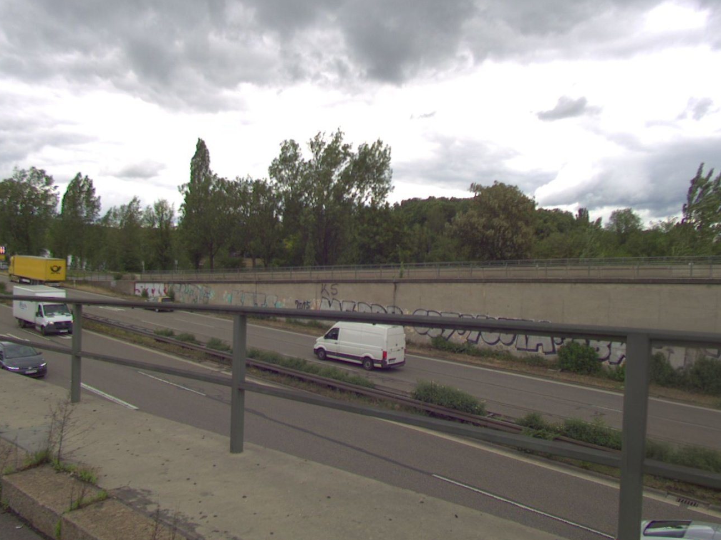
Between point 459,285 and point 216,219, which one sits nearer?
point 459,285

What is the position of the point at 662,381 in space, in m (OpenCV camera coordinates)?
(15.81, 5.70, 30.13)

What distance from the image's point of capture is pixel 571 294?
33.3 m

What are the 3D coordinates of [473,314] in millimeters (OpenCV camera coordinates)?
(7447, 2858, 37206)

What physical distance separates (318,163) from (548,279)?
36.7 meters

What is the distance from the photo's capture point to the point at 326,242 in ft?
222

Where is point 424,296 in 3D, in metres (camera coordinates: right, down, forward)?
(4.52, 1.80, 39.59)

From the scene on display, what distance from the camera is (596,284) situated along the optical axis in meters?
32.4

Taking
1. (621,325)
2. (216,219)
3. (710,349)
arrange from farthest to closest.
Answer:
(216,219)
(621,325)
(710,349)

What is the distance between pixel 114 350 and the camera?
33973 mm

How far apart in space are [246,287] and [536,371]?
28985 millimetres

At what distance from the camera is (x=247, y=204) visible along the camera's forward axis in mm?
61855

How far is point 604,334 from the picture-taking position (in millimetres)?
32191

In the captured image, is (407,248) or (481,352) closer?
(481,352)

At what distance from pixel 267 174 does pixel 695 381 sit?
50142 millimetres

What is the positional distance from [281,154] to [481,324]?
36797mm

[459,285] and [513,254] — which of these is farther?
[513,254]

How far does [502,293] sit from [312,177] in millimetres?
40119

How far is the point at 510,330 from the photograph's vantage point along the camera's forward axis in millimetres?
35577

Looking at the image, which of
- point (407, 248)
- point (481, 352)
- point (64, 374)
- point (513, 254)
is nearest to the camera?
point (64, 374)

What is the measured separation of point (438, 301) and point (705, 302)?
50.8 feet

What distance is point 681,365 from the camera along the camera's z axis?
98.1 ft

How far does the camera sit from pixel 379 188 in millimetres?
70101
